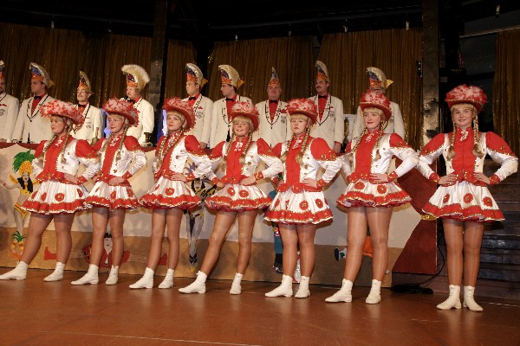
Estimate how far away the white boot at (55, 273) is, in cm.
390.9
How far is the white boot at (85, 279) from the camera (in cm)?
375.7
